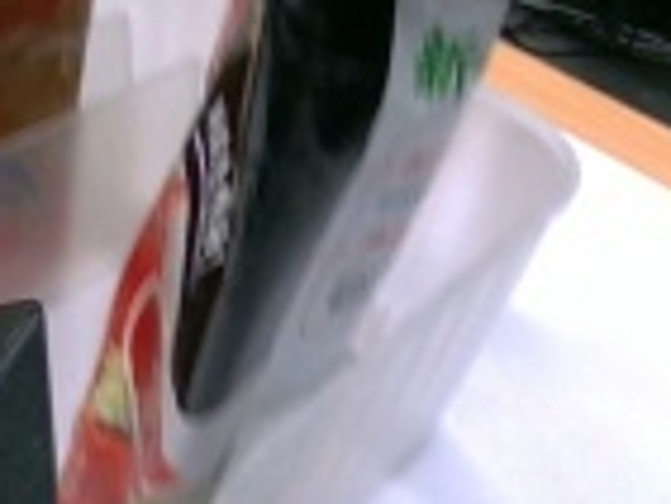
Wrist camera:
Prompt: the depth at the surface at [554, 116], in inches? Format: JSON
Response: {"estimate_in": 17.8}

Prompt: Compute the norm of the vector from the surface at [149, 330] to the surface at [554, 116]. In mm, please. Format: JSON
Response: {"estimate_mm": 330}

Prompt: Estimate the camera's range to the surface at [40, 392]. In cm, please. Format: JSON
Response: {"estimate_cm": 9.4}

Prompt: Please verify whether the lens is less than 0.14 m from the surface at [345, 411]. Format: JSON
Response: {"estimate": false}

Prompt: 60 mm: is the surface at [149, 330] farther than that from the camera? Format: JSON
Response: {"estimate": true}

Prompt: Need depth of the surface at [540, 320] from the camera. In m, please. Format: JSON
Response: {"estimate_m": 0.328}

